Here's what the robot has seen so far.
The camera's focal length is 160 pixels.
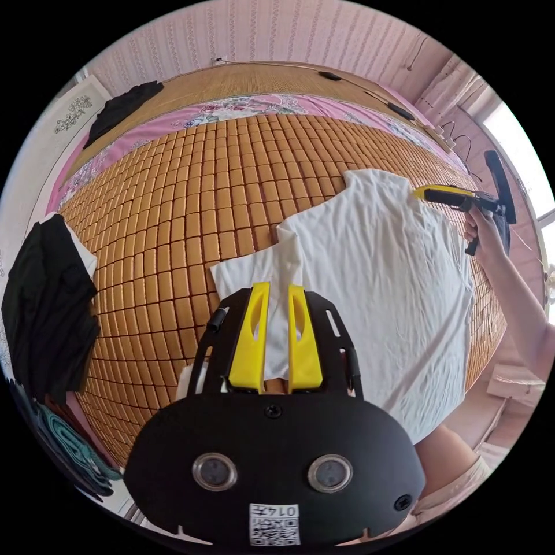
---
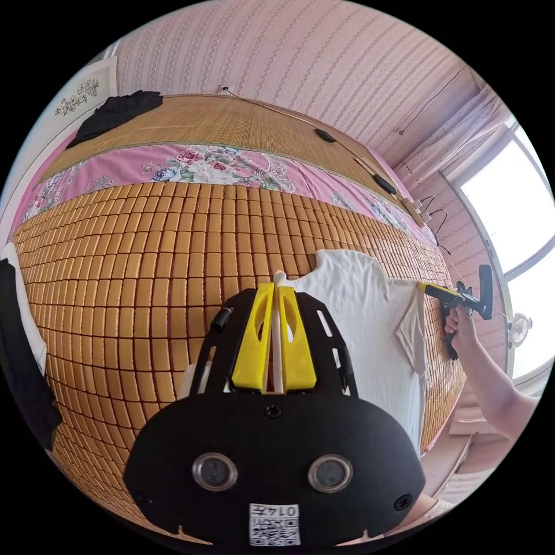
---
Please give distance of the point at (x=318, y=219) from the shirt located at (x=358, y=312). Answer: About 21.3 centimeters apart.
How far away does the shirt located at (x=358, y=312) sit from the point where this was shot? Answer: Roughly 29.8 centimeters.
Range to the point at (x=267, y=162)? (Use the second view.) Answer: That's 36.8 centimeters.
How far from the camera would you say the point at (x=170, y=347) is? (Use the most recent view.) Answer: That's 16.5 centimeters.
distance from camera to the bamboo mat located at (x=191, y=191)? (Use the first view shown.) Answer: It's roughly 21.9 centimeters from the lens.
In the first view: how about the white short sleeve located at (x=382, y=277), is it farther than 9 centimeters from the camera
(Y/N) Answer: Y
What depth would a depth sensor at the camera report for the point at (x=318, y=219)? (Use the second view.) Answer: 33.5 centimeters, roughly.
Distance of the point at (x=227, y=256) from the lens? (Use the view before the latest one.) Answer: Approximately 21.0 centimeters.
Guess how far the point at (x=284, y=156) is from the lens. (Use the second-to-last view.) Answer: About 24.6 centimeters.
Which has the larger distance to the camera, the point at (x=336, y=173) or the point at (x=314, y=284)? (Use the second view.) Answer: Farther: the point at (x=336, y=173)
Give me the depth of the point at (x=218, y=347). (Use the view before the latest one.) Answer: It's 7.2 centimeters away.
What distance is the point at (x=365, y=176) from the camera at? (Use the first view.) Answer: Estimated at 23.7 centimeters.
